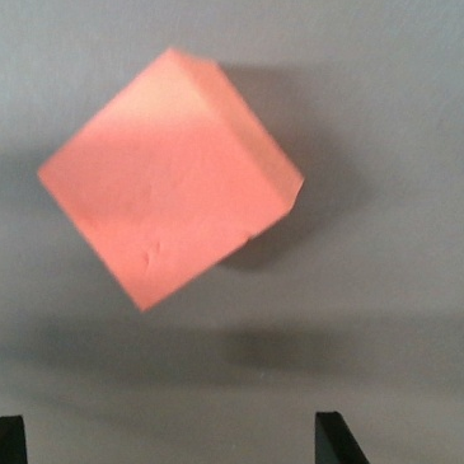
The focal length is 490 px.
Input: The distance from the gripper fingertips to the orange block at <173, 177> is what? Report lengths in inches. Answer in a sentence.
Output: The orange block at <173, 177> is 3.2 inches away.
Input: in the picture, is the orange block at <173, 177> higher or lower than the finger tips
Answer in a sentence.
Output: The orange block at <173, 177> is higher in the picture.
